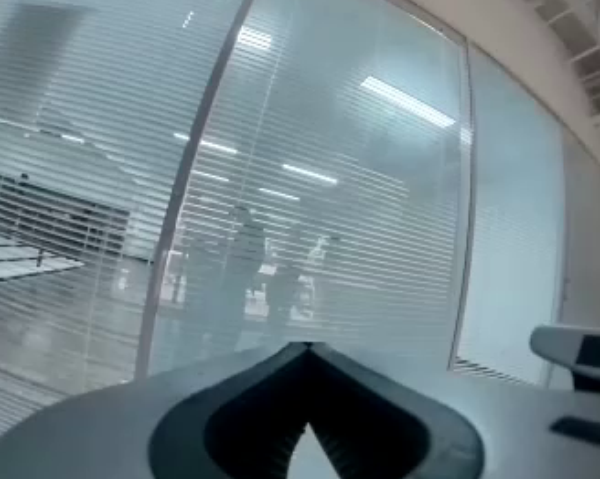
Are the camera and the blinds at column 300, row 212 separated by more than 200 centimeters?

No

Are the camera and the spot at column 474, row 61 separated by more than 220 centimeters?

No

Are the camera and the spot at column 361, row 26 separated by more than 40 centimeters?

Yes

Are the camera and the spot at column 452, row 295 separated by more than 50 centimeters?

Yes

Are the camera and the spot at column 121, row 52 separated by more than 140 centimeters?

No

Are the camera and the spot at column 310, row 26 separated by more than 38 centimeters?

Yes

